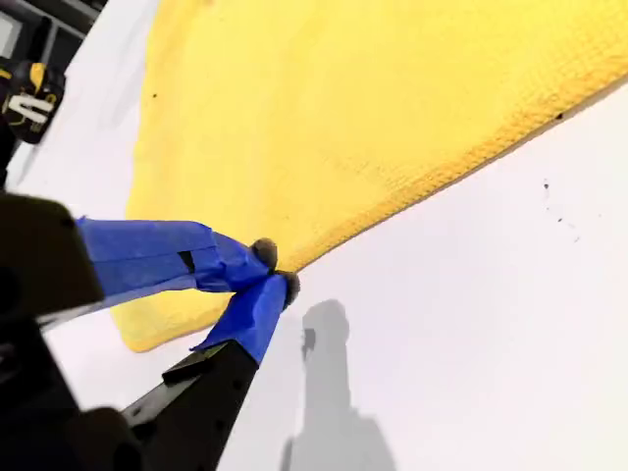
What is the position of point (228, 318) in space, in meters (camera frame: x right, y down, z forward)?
(-0.023, 0.021, 0.113)

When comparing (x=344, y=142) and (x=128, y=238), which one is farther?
(x=344, y=142)

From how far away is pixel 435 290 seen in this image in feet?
0.44

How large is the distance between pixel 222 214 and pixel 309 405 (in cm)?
11.4

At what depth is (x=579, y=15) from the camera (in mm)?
121

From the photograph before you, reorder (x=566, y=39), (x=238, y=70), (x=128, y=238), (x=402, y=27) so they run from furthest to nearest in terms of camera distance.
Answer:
(x=238, y=70) > (x=402, y=27) > (x=566, y=39) > (x=128, y=238)

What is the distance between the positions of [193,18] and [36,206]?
0.32m

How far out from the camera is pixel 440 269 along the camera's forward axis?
0.445ft

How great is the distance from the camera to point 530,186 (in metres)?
0.12

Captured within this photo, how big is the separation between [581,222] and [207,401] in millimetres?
98

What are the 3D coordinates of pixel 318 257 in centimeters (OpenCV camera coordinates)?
(0.0, 0.9, 17.4)

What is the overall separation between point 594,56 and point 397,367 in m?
0.10

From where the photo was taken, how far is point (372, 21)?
7.25 inches

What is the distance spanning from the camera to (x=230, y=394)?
0.296 ft

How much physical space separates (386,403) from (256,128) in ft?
0.50

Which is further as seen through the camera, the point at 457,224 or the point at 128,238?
the point at 457,224

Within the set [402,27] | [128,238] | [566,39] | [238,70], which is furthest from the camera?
[238,70]

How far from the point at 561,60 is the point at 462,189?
0.143 ft

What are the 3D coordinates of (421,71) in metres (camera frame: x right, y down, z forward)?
(0.037, -0.058, 0.159)

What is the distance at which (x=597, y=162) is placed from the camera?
113mm

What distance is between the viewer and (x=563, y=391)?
0.10 metres

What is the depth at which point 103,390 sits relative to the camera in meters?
0.27

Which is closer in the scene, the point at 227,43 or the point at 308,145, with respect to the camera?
the point at 308,145
